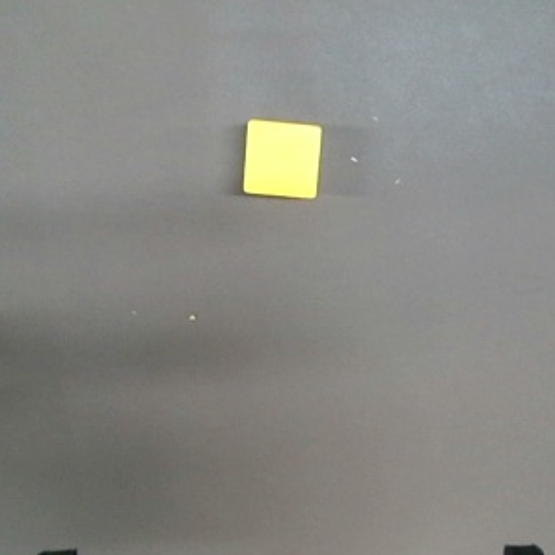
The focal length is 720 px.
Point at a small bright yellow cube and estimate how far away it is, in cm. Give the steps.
Location: (284, 151)
Edge pixels: (247, 156), (319, 162)
Size in pixels = sqrt((319 - 247)^2 + (162 - 156)^2) = 72 px
Physical size: about 4.9 cm
Depth = focal length * physical size / size in pixels = 720 * 4.9 / 72 = 49.0 cm
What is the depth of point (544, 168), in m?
0.54
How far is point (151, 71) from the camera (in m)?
0.51
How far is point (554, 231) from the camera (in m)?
0.55
